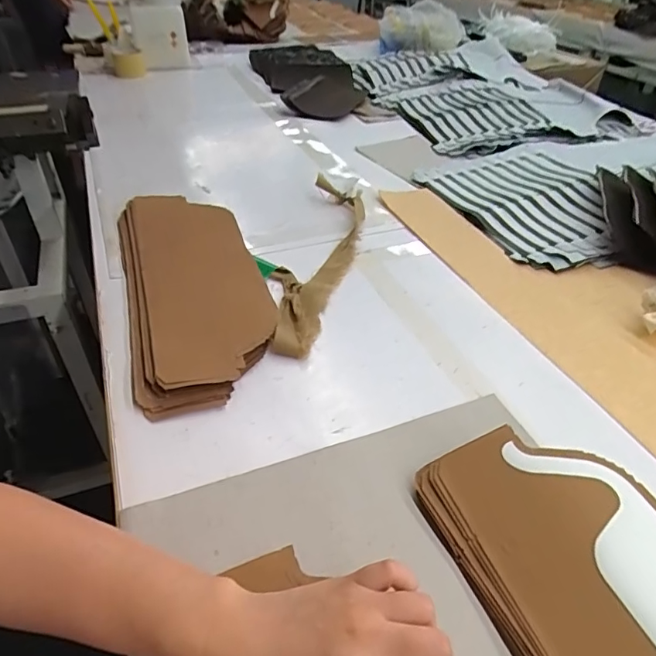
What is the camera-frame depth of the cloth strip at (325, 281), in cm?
67.7
